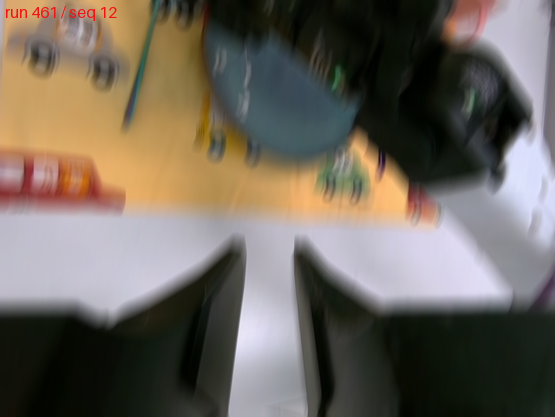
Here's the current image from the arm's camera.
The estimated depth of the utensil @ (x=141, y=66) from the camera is 319 millimetres.
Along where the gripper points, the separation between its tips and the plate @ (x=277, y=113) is 247 millimetres.
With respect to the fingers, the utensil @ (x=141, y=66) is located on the left.
